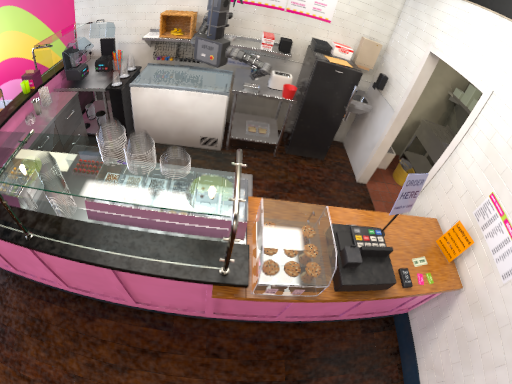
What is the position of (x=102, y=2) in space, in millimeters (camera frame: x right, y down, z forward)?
(-1946, -2403, 2289)

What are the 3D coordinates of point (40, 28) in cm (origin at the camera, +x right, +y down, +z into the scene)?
(-312.2, -236.9, 232.3)

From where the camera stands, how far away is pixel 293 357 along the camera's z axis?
1865 millimetres

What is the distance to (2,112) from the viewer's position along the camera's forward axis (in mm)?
1638

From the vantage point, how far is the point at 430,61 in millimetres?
2083

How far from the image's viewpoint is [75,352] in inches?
58.30

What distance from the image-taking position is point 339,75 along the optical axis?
103.18 inches

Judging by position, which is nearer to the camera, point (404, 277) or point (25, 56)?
point (404, 277)

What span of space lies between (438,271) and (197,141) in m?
2.921

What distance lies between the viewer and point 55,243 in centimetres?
107.4

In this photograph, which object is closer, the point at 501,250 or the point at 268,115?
the point at 501,250

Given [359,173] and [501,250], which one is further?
[359,173]

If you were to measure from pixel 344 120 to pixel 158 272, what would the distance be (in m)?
3.300

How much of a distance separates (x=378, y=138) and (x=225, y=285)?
275.8 cm

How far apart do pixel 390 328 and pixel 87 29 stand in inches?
200.79

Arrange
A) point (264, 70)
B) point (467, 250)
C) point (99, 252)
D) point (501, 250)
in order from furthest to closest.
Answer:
point (264, 70) > point (467, 250) > point (501, 250) > point (99, 252)

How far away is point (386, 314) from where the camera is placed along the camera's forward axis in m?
1.992

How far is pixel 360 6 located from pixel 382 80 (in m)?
0.990

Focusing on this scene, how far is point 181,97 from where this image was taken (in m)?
2.704

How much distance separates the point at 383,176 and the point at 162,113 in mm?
3270

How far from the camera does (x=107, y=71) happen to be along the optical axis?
260.8cm

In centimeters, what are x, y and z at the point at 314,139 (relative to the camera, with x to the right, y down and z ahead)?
(76.6, -68.8, 331.8)

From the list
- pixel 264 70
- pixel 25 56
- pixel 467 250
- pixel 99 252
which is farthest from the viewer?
pixel 25 56
